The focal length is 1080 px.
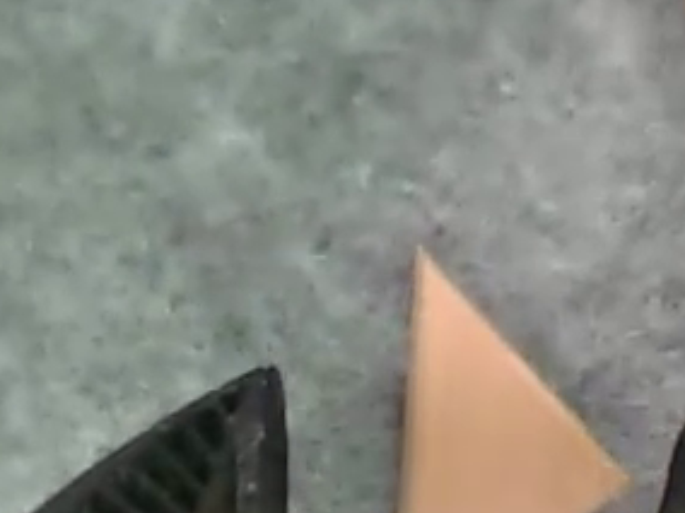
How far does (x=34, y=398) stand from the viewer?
127 millimetres

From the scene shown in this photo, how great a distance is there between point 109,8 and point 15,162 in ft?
0.07

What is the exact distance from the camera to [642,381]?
0.408ft

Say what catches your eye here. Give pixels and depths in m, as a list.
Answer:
- small tan triangle [478,490]: 0.122 m

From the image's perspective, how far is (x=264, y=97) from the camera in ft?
0.38

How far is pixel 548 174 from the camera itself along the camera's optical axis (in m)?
0.12

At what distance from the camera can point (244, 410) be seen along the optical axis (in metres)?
0.11

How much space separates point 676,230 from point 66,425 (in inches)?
2.88

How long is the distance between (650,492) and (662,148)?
0.04 m

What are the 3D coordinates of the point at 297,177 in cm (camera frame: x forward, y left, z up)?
(11.9, 0.5, 0.9)

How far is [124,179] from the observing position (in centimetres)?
12.0

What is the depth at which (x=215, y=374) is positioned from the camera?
12.6 centimetres

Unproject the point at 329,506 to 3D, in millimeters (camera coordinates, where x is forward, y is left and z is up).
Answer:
(130, 2, -30)

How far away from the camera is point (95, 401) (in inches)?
5.00
